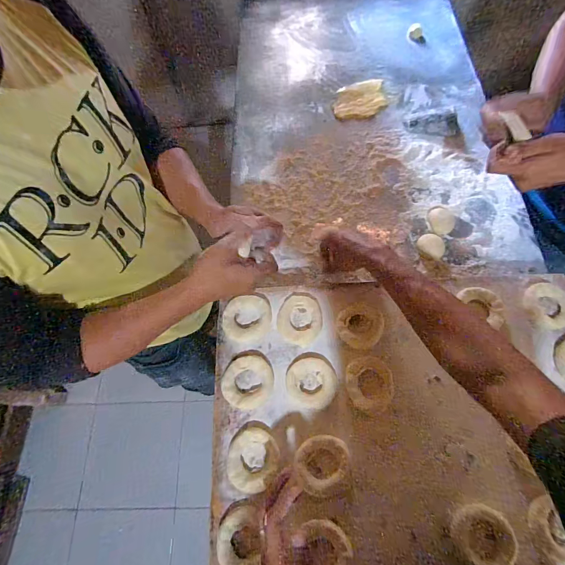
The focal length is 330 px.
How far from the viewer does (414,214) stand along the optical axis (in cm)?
70.7

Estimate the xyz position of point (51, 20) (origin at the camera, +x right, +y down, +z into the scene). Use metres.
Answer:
(-0.280, -0.318, 0.398)

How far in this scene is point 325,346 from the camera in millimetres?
526

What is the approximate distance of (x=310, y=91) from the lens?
860 millimetres

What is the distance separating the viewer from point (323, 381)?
0.511m

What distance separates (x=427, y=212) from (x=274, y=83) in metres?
0.535

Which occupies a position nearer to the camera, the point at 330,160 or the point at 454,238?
the point at 454,238

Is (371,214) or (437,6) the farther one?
(437,6)

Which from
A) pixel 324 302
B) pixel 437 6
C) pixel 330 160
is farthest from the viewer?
pixel 437 6

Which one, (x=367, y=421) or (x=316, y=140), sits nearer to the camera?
(x=367, y=421)

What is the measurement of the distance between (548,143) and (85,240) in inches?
24.80

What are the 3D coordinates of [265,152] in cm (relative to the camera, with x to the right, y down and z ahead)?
(-4.1, -31.8, 79.7)

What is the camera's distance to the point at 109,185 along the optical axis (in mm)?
440

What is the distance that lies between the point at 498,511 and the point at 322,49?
1.111 metres

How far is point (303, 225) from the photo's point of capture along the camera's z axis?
70.3 cm

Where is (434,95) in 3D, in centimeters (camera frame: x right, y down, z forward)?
(39.3, -48.4, 84.4)

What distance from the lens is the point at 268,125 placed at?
0.825 m

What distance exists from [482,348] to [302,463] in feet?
0.947

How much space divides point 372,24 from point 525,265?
2.726 feet

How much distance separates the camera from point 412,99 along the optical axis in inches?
33.13

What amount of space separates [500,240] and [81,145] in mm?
753

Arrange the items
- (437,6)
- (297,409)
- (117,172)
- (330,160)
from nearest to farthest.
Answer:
(117,172) < (297,409) < (330,160) < (437,6)

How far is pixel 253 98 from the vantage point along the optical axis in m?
0.856
